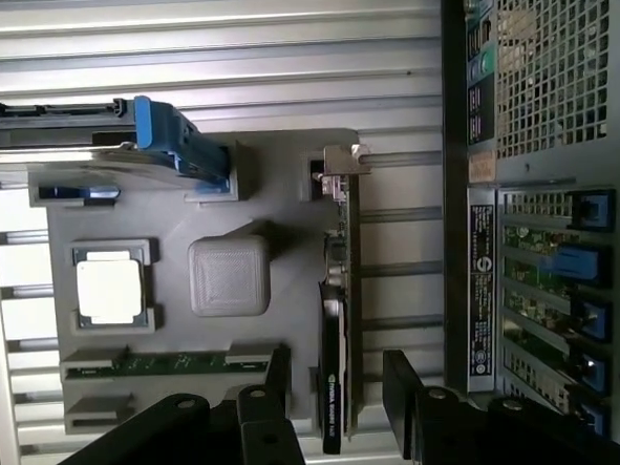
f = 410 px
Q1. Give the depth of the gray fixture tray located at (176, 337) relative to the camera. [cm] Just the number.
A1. 29.0

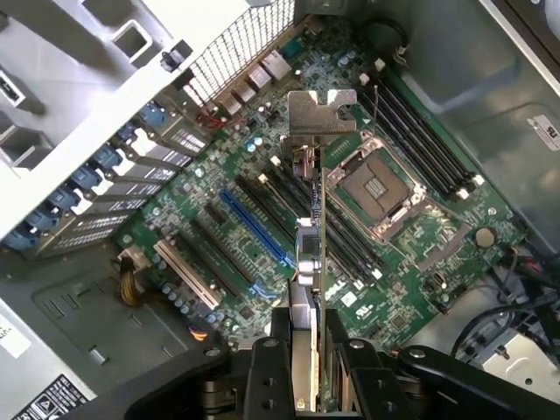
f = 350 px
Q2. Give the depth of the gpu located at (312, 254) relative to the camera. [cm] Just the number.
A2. 14.4

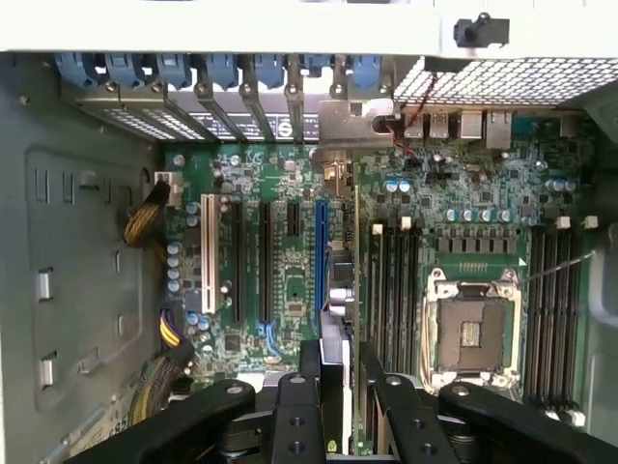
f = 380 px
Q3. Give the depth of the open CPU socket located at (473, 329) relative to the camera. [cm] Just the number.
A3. 28.9

